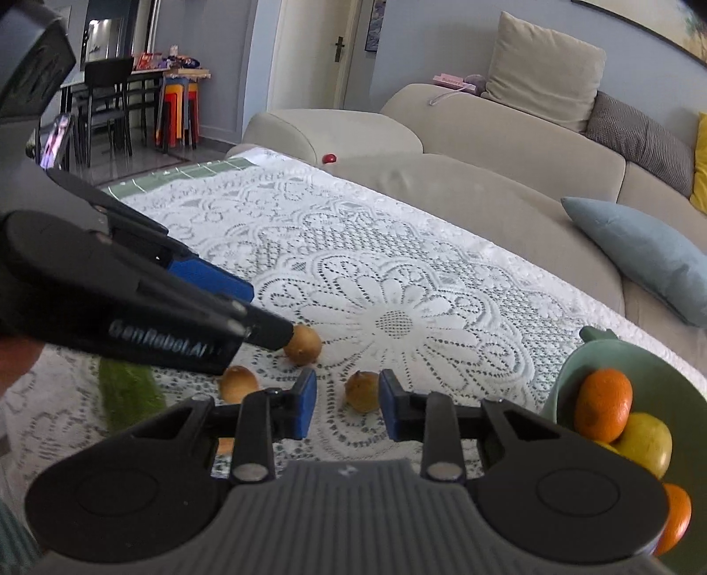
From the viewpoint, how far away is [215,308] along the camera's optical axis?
0.362ft

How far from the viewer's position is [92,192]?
129 millimetres

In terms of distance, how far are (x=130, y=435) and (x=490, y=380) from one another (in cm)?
24.1

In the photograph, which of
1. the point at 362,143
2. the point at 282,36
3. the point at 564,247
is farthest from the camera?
the point at 282,36

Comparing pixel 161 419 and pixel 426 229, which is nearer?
pixel 161 419

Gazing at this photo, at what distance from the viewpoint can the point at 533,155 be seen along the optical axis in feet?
3.11

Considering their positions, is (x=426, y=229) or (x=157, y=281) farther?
(x=426, y=229)

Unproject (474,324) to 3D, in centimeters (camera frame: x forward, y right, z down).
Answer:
(29.4, 11.8, 2.5)

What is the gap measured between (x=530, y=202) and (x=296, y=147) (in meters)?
0.59

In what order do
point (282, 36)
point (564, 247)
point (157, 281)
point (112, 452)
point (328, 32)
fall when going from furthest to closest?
point (328, 32), point (282, 36), point (564, 247), point (157, 281), point (112, 452)

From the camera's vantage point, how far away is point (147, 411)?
0.13m

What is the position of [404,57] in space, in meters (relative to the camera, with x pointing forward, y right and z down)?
(1.260, 0.266, -1.144)

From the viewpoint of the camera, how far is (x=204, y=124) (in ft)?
7.55

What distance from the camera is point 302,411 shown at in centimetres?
10.0

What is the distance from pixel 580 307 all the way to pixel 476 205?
0.31m

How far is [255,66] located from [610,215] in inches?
89.99

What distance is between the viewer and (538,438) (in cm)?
6.8

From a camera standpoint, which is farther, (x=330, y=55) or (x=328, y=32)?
(x=330, y=55)

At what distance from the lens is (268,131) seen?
80.4cm

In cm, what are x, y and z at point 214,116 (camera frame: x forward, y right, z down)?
(220.0, -106.9, -144.9)

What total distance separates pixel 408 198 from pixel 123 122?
9.617 feet

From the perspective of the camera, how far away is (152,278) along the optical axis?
0.09 meters

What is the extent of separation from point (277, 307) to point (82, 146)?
311.0 centimetres
